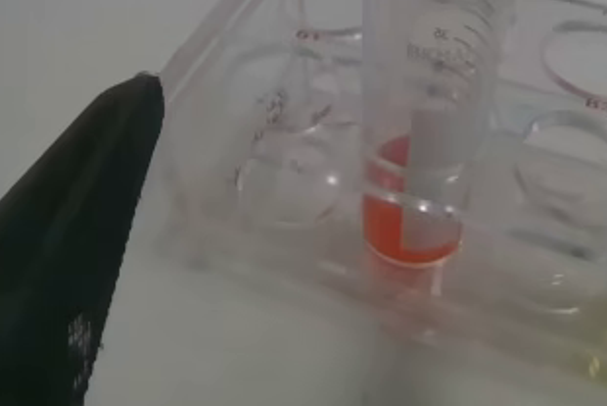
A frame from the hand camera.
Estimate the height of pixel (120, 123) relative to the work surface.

~3.9 inches

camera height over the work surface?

~6.9 inches

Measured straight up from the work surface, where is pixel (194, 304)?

~0.0 inches

